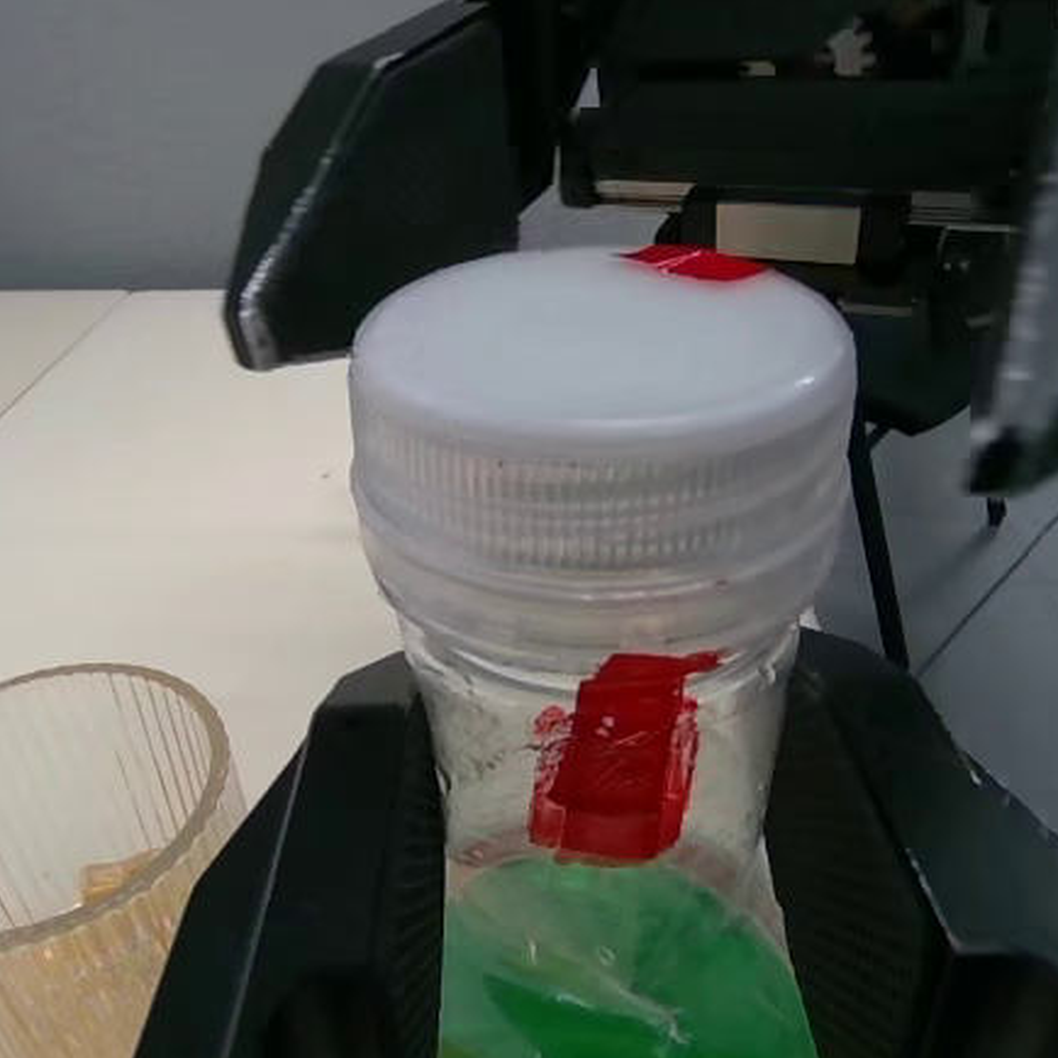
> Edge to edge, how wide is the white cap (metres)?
The physical width of the white cap comes out to 0.03 meters.
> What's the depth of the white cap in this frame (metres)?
The estimated depth of the white cap from the camera is 0.06 meters.
